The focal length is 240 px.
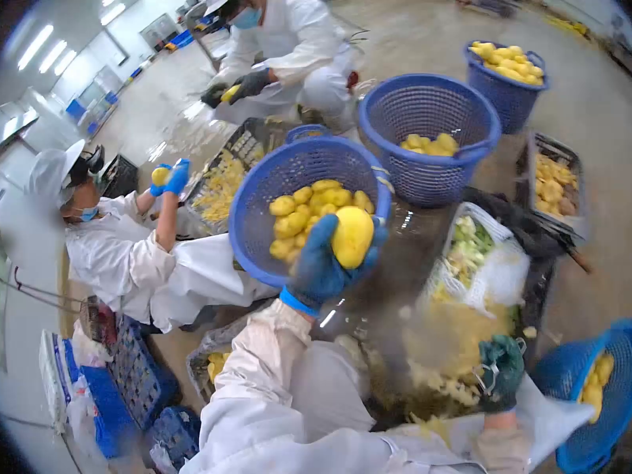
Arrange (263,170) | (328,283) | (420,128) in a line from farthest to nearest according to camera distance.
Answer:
(420,128) > (263,170) > (328,283)

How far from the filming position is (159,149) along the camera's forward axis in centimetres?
695.3

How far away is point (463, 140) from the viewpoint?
31.54 inches

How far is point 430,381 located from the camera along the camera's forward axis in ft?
1.322

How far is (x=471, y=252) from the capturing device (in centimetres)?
53.7

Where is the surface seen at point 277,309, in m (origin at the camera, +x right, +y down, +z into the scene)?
(-0.059, 0.107, 0.347)

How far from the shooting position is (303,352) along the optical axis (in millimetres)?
348

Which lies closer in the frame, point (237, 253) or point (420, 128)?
point (237, 253)

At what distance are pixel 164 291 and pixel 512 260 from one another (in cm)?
97.2

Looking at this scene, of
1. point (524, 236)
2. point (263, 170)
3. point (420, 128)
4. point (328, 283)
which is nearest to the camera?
point (328, 283)

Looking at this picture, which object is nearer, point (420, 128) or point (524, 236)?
point (524, 236)

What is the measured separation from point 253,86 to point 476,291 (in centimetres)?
87.8

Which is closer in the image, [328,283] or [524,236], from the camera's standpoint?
[328,283]

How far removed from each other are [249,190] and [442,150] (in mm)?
782

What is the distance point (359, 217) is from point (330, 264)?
0.080 metres

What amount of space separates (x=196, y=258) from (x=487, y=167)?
1.014 metres

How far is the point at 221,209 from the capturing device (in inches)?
36.09

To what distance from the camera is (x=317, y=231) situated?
0.344m

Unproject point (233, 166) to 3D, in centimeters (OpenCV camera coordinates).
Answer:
(-34.9, -29.7, 95.5)

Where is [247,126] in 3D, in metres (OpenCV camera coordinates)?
(-0.313, -0.493, 0.978)

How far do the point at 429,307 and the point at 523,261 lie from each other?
11.64 inches

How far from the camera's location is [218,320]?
1086 millimetres

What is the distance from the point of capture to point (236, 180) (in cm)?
97.2
